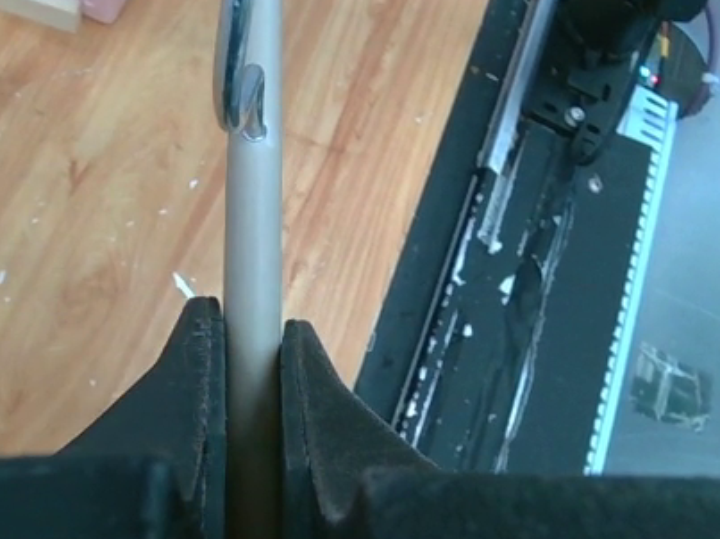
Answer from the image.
measured depth of the spot at pixel (577, 68) - 580 millimeters.
direct distance the spot at pixel (263, 480)–the spot at pixel (465, 516) - 85 millimeters.
camera depth of the spot at pixel (520, 425) - 489 millimeters.
distance from camera to the spot at pixel (240, 352) - 125 millimeters.
